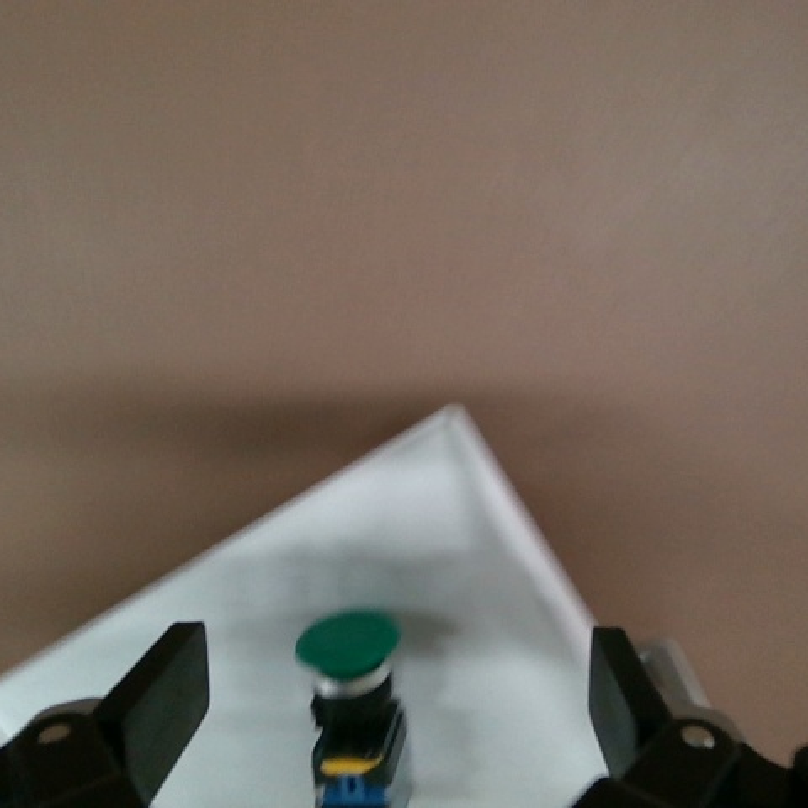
Input: Which way, and how far, should the hand shift sideways to be centered on the green cap in inches? Return JSON. Count right as positive.
Output: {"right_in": -1.0}
Input: Compute the up-down displacement of the green cap from the gripper's pointing axis in the gripper's frame. Use inches. Return JSON. Use signs: + is down.
Output: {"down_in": 1.5}
